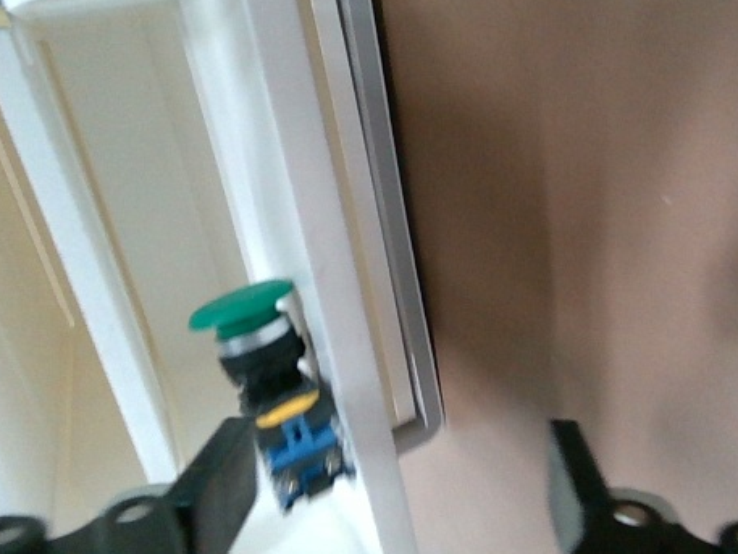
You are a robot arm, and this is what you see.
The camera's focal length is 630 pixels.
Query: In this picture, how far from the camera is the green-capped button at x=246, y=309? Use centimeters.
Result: Close to 22.1 cm.
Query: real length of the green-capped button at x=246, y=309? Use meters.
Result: close to 0.035 m
